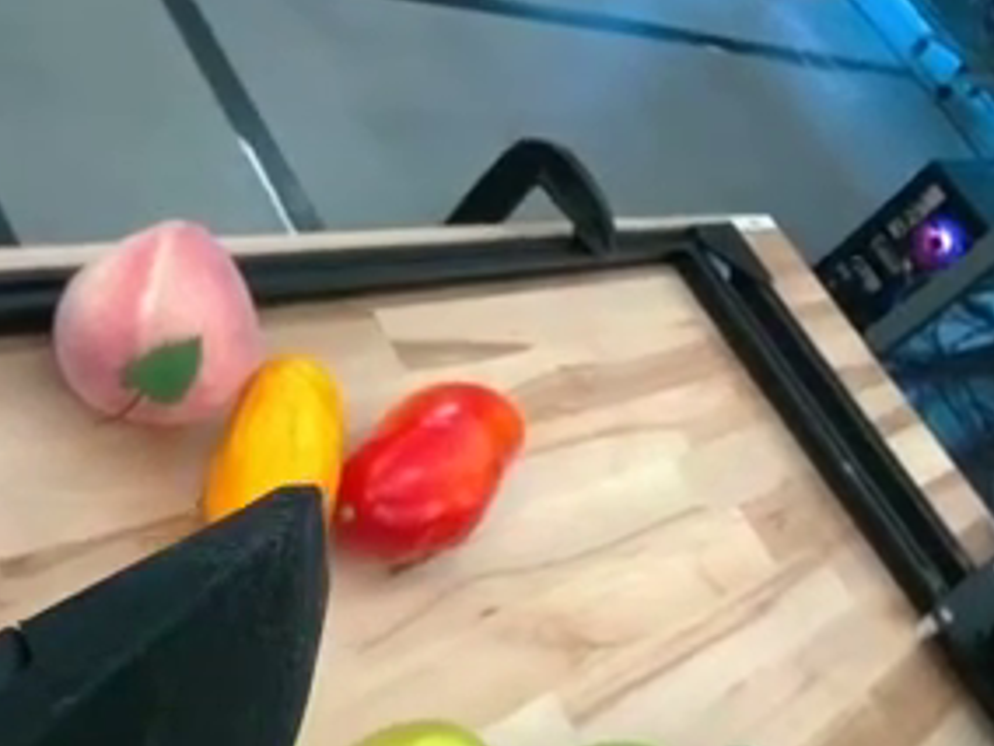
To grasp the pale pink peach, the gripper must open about 0.08 metres.
